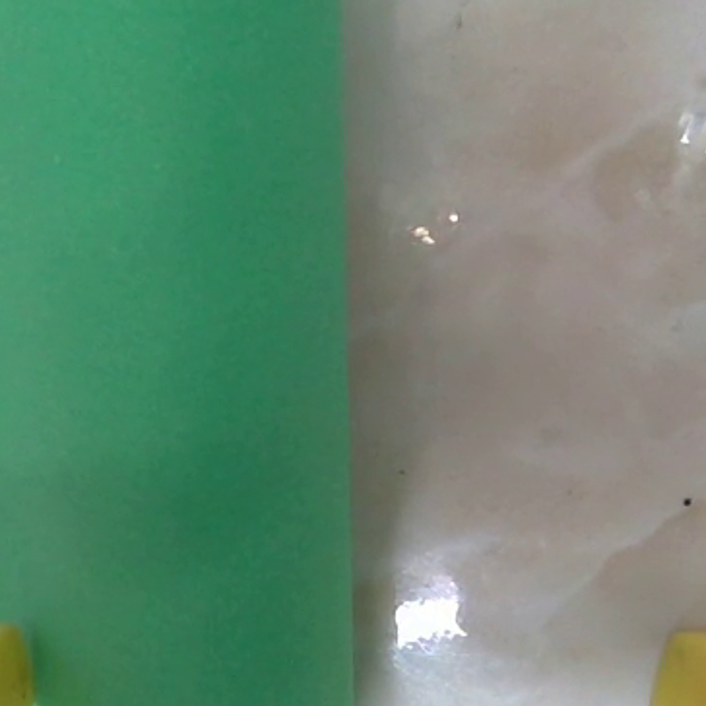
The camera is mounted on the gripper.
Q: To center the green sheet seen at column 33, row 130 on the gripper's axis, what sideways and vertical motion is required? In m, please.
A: 0.033 m to the left, 0.061 m up
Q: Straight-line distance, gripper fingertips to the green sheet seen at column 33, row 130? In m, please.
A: 0.070 m
